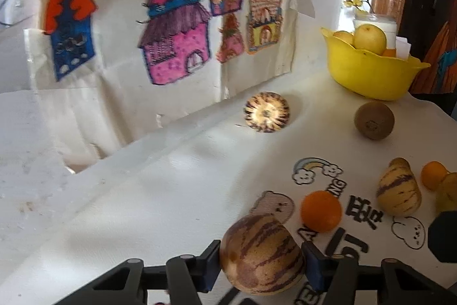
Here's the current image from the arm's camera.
Prompt: Would the kiwi take up more of the picture if it were relocated to the brown-yellow fruit at (456, 191)'s position?
Response: Yes.

Prompt: If I pad the canvas so the kiwi ends up centred, which side needs the extra padding, left or right?
Response: Right.

Prompt: Suppose a lens blur is added that grows stronger with distance from the camera. Which of the brown-yellow fruit at (456, 191) or the kiwi would be less blurred?
Response: The brown-yellow fruit.

Prompt: Suppose the picture is spun 180°: on which side of the kiwi does the brown-yellow fruit at (456, 191) land, left or right?
Response: Left.

